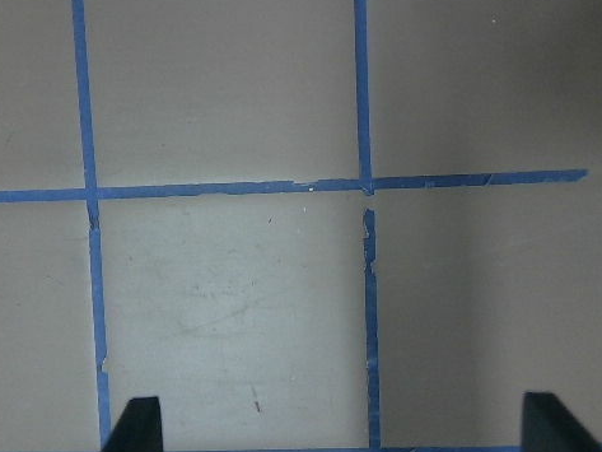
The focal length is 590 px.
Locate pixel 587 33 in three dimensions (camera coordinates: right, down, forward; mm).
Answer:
(235, -158, 482)

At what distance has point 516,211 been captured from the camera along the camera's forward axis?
1.649ft

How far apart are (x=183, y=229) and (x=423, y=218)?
20.6 centimetres

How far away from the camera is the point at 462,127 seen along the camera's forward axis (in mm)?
495

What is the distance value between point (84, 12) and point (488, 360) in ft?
1.499

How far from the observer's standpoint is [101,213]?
1.678 feet

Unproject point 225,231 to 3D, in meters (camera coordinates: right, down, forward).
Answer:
(-0.065, 0.004, 0.511)

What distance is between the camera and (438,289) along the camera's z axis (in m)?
0.513

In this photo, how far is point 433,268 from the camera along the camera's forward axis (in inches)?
20.11

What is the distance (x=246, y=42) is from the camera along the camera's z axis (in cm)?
49.0

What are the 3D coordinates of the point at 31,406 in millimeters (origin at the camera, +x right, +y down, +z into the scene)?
(-243, 163, 536)

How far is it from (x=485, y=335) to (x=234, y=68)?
0.314 metres

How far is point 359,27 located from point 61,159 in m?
0.279

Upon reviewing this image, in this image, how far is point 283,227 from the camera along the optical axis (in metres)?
0.509

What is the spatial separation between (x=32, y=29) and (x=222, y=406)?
0.366 m

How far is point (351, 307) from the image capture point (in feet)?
1.695

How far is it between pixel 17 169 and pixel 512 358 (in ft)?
1.508

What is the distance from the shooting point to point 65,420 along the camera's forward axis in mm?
537
